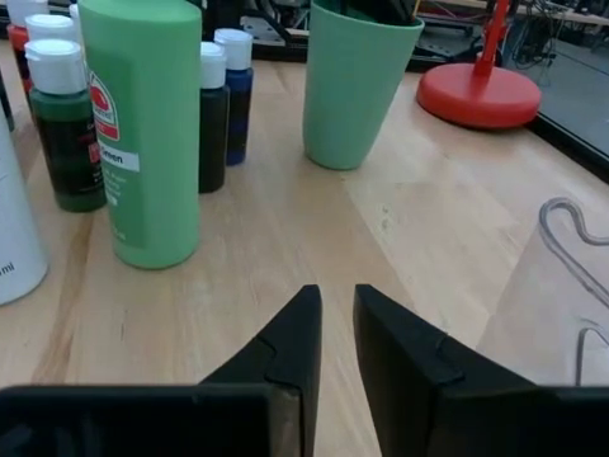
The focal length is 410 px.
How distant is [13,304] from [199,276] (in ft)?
0.307

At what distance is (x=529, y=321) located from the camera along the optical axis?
0.841 feet

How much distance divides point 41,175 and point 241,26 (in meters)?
0.394

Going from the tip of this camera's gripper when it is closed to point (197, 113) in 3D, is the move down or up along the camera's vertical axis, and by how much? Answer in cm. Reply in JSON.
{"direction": "up", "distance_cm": 7.6}

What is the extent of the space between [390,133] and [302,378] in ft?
1.347

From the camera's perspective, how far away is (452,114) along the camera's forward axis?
0.485 metres

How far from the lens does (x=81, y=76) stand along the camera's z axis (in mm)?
221

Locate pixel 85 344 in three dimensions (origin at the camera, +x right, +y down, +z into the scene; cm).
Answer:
(-10.4, 5.5, 19.2)

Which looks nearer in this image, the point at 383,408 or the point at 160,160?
the point at 383,408

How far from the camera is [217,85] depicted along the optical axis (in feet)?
0.848

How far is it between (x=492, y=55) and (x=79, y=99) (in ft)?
1.516

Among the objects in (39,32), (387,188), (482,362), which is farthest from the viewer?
(387,188)

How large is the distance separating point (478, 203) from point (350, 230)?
0.134 metres

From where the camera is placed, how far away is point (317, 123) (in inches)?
13.36

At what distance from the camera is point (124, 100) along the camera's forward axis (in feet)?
0.567

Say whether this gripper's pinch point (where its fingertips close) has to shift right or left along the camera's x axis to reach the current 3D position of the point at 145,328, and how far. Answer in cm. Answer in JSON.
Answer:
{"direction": "left", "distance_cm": 8.8}

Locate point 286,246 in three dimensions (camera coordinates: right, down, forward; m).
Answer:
(-0.012, 0.012, 0.272)

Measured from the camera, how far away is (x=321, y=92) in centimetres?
31.7

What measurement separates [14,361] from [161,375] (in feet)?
0.214

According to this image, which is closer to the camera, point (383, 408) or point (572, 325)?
point (383, 408)

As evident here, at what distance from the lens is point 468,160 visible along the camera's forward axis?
0.423 meters

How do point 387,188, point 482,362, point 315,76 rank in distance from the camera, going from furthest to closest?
1. point 387,188
2. point 315,76
3. point 482,362

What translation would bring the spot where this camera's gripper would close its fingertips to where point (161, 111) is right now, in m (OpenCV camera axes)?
(-0.071, -0.071, 0.070)

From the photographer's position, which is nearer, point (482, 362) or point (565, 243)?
point (482, 362)

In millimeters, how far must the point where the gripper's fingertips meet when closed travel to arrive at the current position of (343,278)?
150

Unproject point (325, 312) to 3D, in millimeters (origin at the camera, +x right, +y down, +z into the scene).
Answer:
(12, 48, 234)

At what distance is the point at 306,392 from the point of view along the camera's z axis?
6.4 cm
